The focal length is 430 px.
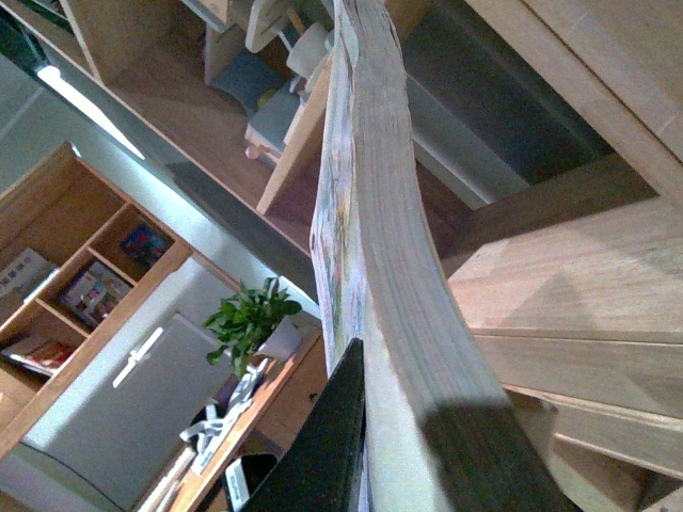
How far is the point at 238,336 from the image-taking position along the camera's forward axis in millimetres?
1577

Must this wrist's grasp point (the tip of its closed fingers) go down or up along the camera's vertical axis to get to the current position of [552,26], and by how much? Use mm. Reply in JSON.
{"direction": "up", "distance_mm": 132}

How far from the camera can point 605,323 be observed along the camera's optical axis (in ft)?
1.298

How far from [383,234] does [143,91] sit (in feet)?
2.643

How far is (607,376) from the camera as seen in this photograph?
45.5 centimetres

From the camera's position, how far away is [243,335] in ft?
5.139

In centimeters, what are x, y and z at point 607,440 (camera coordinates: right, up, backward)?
(39.1, -26.3, -61.7)

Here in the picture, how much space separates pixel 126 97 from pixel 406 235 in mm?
810

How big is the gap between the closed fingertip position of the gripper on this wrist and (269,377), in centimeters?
166.0

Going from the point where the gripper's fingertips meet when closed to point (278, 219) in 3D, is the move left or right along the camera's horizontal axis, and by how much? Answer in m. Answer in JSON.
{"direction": "left", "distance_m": 0.124}

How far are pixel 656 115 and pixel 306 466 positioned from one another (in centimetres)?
22.9

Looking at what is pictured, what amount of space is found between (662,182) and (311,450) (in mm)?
243

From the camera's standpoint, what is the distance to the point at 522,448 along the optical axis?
0.203ft

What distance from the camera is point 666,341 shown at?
0.345 metres

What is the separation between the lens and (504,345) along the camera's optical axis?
56.3 centimetres

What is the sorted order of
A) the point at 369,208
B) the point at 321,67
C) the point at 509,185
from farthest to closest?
the point at 509,185, the point at 321,67, the point at 369,208

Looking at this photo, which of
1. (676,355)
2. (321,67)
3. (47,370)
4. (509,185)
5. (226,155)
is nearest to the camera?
(676,355)

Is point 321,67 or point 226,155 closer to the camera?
point 321,67

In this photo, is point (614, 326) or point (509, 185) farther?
point (509, 185)

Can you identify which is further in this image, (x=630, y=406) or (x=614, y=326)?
(x=630, y=406)

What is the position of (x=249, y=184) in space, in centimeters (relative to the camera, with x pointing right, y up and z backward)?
(-16.5, 13.8, -76.2)

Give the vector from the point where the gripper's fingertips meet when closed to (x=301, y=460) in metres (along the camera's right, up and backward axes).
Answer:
(-0.014, -0.007, 0.037)

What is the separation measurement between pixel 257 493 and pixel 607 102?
0.231 meters

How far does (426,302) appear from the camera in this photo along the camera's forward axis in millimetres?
74

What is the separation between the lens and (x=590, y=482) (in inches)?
35.23

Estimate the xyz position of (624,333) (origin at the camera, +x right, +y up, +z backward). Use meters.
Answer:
(0.252, -0.064, -0.374)

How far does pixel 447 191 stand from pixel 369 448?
0.859m
